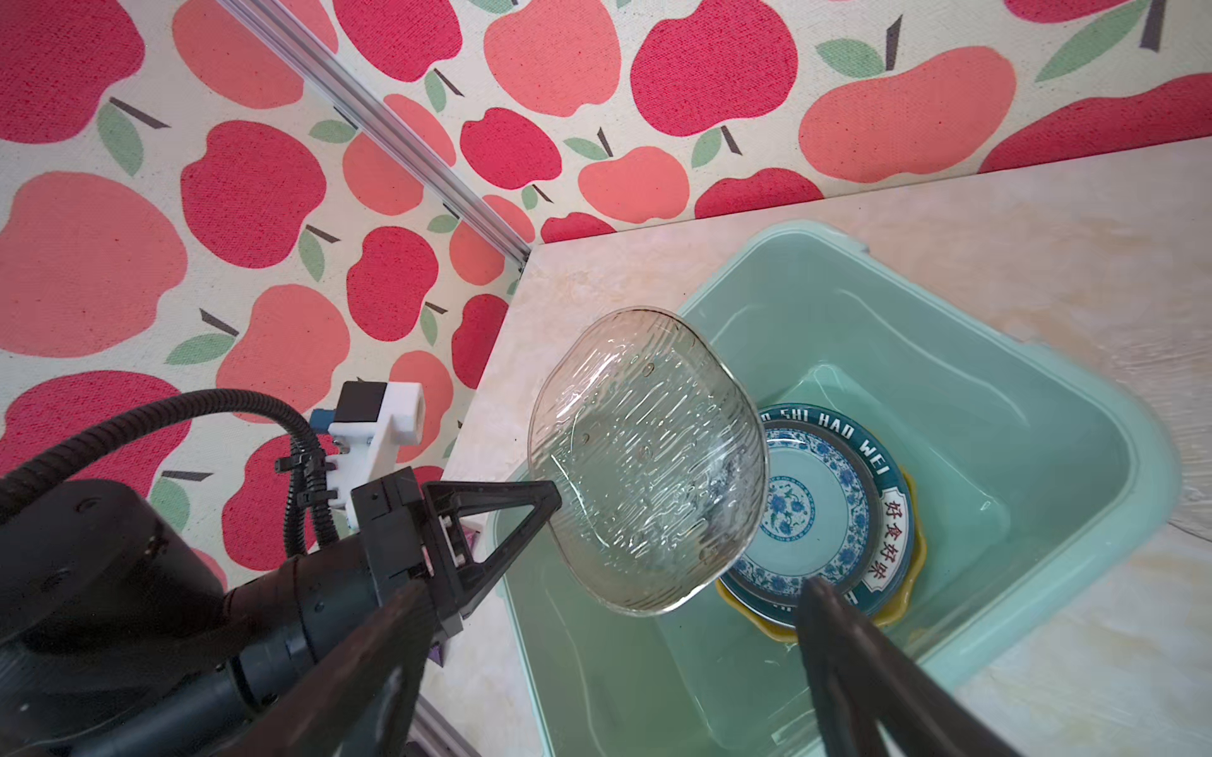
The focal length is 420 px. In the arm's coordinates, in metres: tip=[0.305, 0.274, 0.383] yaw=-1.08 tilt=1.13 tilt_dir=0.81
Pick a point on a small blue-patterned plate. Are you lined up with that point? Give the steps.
Small blue-patterned plate: pixel (814, 534)
Spot straight below the gripper: (844, 633)
Gap right in the image ~ 0.000 m
Gap up in the image ~ 0.069 m
Image right, in the arm's axes = (cos(yaw), sin(yaw)) = (cos(-1.08), sin(-1.08)) = (0.471, -0.882)
Image up, in the arm's axes = (-sin(yaw), cos(yaw)) = (0.882, 0.471)
Move = gap right * image right + gap up * image up = 0.000 * (0.471, -0.882) + 0.069 * (0.882, 0.471) = (0.061, 0.032) m
Target = tip + move = (0.305, 0.274) + (0.061, 0.032) = (0.366, 0.306) m
Length of the move = sqrt(0.061**2 + 0.032**2) = 0.069 m
Lined up (within 0.02 m)? 0.069 >= 0.02, so no
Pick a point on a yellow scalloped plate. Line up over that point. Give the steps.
Yellow scalloped plate: pixel (894, 610)
Spot straight below the gripper: (844, 633)
Gap right in the image ~ 0.042 m
Gap up in the image ~ 0.013 m
Image right, in the arm's axes = (cos(yaw), sin(yaw)) = (cos(-1.08), sin(-1.08)) = (0.471, -0.882)
Image up, in the arm's axes = (-sin(yaw), cos(yaw)) = (0.882, 0.471)
Move = gap right * image right + gap up * image up = 0.042 * (0.471, -0.882) + 0.013 * (0.882, 0.471) = (0.031, -0.031) m
Target = tip + move = (0.305, 0.274) + (0.031, -0.031) = (0.336, 0.243) m
Length of the move = sqrt(0.031**2 + (-0.031)**2) = 0.044 m
Already lined up (within 0.02 m)? 0.044 >= 0.02, so no
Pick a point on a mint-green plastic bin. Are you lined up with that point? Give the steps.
Mint-green plastic bin: pixel (1041, 463)
Spot straight below the gripper: (844, 633)
Gap right in the image ~ 0.143 m
Gap up in the image ~ 0.076 m
Image right, in the arm's axes = (cos(yaw), sin(yaw)) = (cos(-1.08), sin(-1.08)) = (0.471, -0.882)
Image up, in the arm's axes = (-sin(yaw), cos(yaw)) = (0.882, 0.471)
Move = gap right * image right + gap up * image up = 0.143 * (0.471, -0.882) + 0.076 * (0.882, 0.471) = (0.134, -0.090) m
Target = tip + move = (0.305, 0.274) + (0.134, -0.090) = (0.439, 0.184) m
Length of the move = sqrt(0.134**2 + (-0.090)**2) = 0.161 m
Lined up (within 0.02 m)? 0.161 >= 0.02, so no
